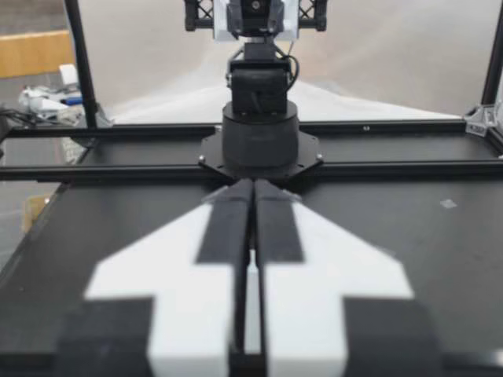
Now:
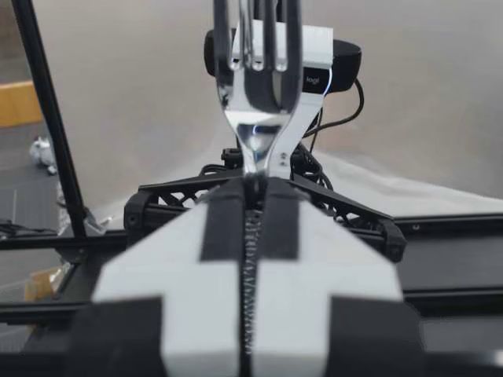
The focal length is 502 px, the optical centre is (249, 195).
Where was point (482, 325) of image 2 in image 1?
[408, 185]
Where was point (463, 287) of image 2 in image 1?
[396, 161]
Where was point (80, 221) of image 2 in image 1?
[92, 114]
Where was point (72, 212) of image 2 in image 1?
[87, 105]
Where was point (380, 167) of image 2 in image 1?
[343, 89]
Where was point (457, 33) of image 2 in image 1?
out of view
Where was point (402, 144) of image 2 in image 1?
[361, 67]
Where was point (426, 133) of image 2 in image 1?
[380, 58]
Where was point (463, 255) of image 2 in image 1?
[401, 146]
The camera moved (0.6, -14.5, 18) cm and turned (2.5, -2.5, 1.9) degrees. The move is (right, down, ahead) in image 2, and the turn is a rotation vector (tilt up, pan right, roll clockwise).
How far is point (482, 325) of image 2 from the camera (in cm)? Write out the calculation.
Match in image 1: (408, 185)
Lens distortion: small
With the camera's turn undone = (408, 185) rotated by (-2.5, 2.5, -1.9) degrees = (432, 201)
Shift in y = 201 - 325 = -124 px
Pixels from centre = 201 - 195 = 6 px
Depth = (focal length × move down - pixels from centre × move ahead) / shift = (502 × (-14.5) - 6 × 18) / (-124) = (-7279 - 108) / (-124) = -7387 / (-124) = 59.6 cm
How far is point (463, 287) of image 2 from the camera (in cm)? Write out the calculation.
Match in image 1: (396, 161)
Lens distortion: small
With the camera's turn undone = (396, 161) rotated by (-2.5, 2.5, -1.9) degrees = (419, 177)
Shift in y = 177 - 287 = -110 px
Pixels from centre = 177 - 195 = -18 px
Depth = (focal length × move down - pixels from centre × move ahead) / shift = (502 × (-14.5) - (-18) × 18) / (-110) = (-7279 - (-324)) / (-110) = -6955 / (-110) = 63.2 cm
